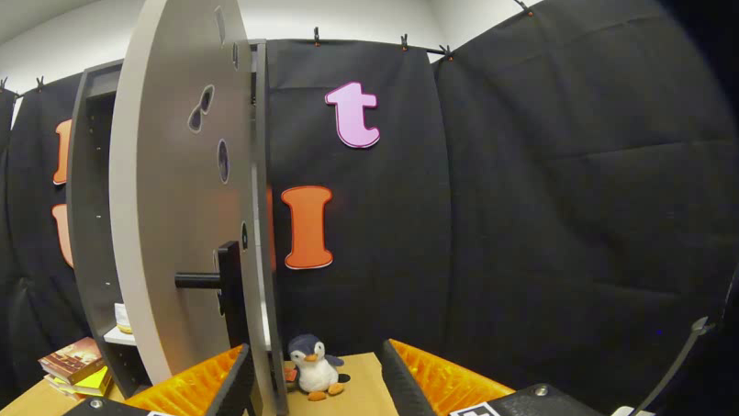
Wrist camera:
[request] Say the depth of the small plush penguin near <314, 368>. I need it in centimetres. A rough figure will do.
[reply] 70 centimetres
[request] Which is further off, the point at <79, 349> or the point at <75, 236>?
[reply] The point at <79, 349>
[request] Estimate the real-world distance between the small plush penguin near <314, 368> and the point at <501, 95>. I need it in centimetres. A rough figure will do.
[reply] 105 centimetres
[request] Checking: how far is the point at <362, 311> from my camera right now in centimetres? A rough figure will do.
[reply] 95 centimetres
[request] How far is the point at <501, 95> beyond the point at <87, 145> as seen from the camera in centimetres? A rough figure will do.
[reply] 44 centimetres
